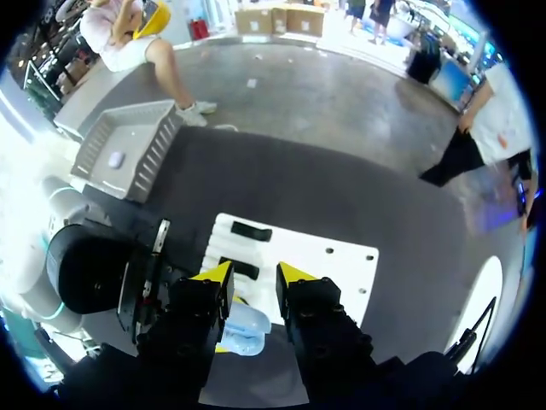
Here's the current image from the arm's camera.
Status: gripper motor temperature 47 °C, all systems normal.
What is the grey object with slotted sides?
It is a shallow plastic basket or tray with a small pale item inside.
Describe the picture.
A fisheye view shows a black gripper with yellow tips over a dark table holding a white board and a grey basket, with a robot arm at the left and people in a bright hall behind.
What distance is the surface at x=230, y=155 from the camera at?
0.351 meters.
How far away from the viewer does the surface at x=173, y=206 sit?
0.321 meters.
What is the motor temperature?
The gripper motor temperature is 47 °C.
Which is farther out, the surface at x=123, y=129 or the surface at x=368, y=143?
The surface at x=368, y=143.
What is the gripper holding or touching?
A pale blue, translucent object is between or just below the gripper's jaws, but it's unclear whether they are touching it.
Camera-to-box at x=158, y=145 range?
0.328 meters.
